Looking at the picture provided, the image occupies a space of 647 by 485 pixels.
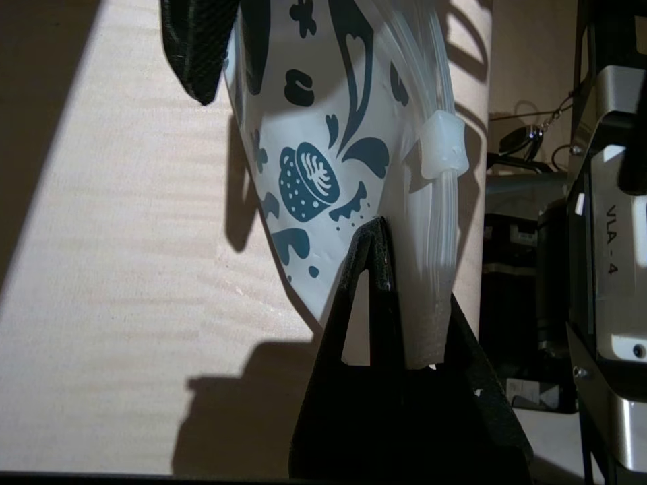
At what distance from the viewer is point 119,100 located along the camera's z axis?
0.209m

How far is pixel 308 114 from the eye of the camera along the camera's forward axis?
137mm

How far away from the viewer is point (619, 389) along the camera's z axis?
33.8 centimetres

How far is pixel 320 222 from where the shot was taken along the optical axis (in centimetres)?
14.5

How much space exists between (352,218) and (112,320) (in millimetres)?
113

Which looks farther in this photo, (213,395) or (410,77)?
(213,395)

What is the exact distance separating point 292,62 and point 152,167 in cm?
9.7

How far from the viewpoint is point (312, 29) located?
127 mm

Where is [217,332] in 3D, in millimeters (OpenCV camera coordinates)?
(-44, 38, 186)

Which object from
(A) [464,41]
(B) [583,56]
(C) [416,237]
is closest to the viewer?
(C) [416,237]

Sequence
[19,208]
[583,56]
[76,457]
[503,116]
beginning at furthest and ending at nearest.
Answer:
[503,116] > [583,56] > [19,208] > [76,457]

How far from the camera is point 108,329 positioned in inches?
7.19

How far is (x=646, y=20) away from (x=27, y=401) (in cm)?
59.1

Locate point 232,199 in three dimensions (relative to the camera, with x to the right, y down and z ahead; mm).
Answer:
(-41, -20, 201)

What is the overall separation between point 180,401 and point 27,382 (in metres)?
0.058

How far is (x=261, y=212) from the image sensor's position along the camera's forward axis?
7.91 inches

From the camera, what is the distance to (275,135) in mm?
147

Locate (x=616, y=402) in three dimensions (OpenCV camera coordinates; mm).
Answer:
(233, 127, 332)

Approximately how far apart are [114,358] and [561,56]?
1.359 m

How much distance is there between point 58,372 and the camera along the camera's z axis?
17.7 cm

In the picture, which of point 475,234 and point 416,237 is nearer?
point 416,237

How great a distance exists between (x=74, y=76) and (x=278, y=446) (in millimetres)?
189

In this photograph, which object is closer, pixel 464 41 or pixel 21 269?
pixel 21 269
